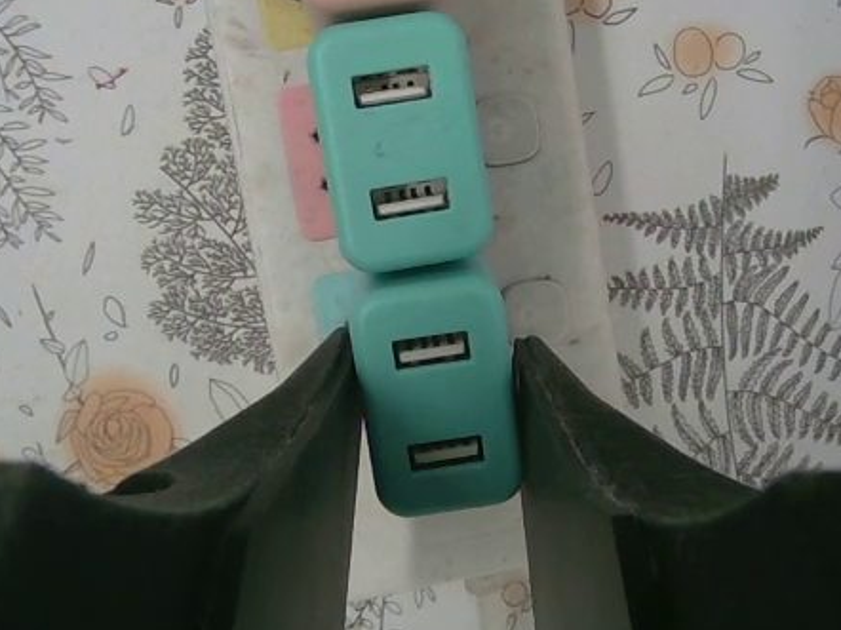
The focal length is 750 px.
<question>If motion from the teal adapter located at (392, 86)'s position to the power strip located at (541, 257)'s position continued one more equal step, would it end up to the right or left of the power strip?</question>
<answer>right</answer>
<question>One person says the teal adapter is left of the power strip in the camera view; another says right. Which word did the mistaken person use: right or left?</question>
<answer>right</answer>
